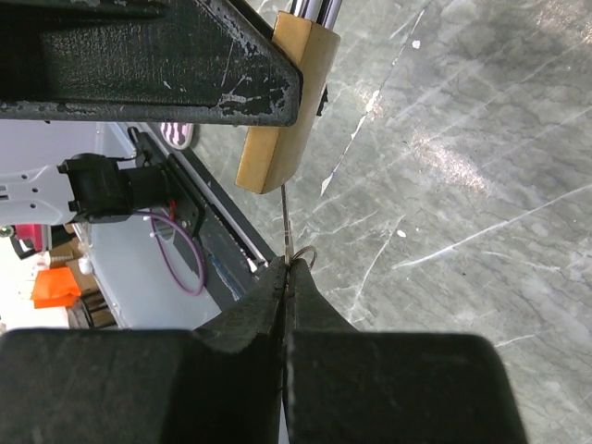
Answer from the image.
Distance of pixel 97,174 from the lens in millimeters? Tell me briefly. Looking through the camera, pixel 97,174 is about 461mm away.
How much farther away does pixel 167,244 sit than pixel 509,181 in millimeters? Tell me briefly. Pixel 167,244 sits deeper in the scene than pixel 509,181, by 372mm.
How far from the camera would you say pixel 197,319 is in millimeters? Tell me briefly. The range from the camera to pixel 197,319 is 586mm.
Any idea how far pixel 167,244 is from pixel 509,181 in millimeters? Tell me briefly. As the crow flies, pixel 167,244 to pixel 509,181 is 522mm.
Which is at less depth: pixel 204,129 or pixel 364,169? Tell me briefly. For pixel 204,129 versus pixel 364,169, closer to the camera is pixel 364,169.
